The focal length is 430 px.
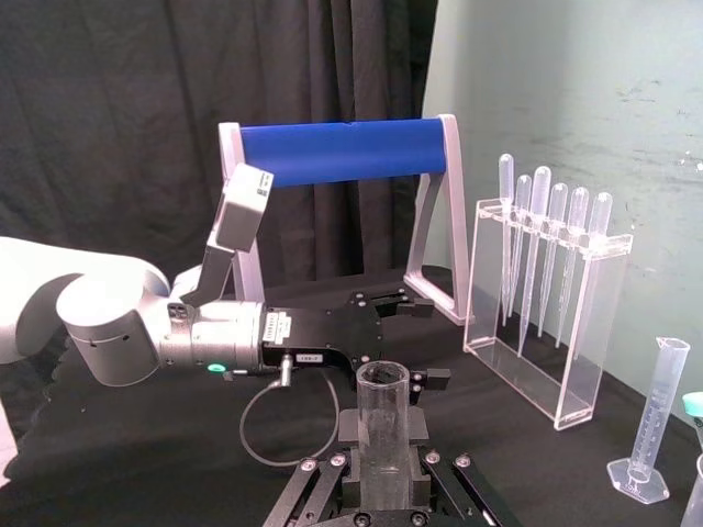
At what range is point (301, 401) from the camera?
0.472 metres

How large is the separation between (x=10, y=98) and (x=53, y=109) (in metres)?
0.091

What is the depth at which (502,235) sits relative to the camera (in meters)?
0.508

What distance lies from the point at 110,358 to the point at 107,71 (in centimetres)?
99.2

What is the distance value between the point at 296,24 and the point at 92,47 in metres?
0.490

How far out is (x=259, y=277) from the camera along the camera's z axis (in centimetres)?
50.8

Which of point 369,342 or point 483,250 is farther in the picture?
point 483,250

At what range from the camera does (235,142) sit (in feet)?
1.567

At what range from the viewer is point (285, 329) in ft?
1.174

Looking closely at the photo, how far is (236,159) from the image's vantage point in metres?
0.479

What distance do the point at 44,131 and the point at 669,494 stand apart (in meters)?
1.363

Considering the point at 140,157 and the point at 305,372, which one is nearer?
the point at 305,372

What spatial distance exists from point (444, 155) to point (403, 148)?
0.210 feet

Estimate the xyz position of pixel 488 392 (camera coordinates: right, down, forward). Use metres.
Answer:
(0.150, 0.138, 0.478)

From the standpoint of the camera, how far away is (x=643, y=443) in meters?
0.341

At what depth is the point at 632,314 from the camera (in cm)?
78.1

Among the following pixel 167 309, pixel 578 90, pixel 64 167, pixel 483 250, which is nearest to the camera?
pixel 167 309

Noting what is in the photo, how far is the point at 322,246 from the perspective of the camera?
111.0 centimetres

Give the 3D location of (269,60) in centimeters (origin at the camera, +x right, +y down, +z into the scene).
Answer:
(-20.8, -51.8, 107.3)

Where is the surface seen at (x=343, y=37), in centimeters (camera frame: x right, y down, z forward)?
(-2.1, -49.8, 92.8)

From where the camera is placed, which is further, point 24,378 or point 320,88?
point 24,378

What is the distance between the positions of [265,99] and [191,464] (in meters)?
0.963

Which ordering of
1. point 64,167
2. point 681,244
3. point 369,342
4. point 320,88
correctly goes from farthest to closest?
point 64,167 > point 320,88 > point 681,244 > point 369,342
